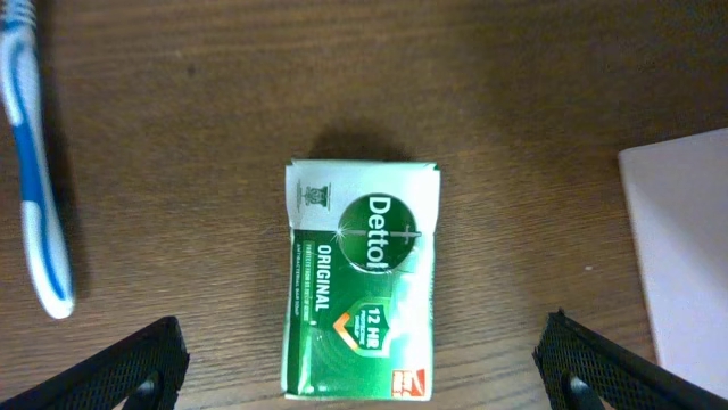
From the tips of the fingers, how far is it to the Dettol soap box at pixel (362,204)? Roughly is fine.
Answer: 5 cm
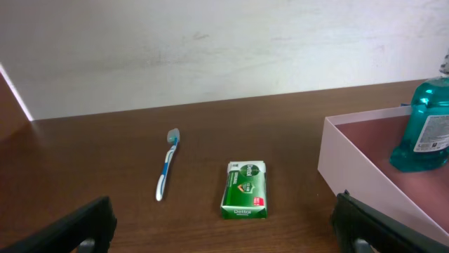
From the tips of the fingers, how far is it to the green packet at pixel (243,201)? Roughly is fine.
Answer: 20 cm
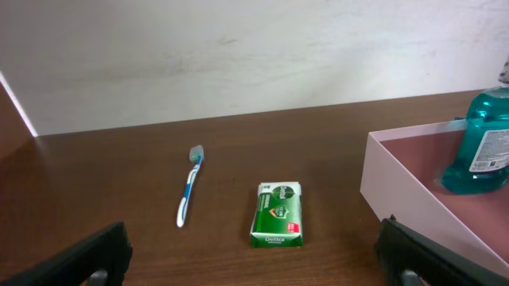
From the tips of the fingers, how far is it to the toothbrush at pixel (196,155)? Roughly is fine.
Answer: 38 cm
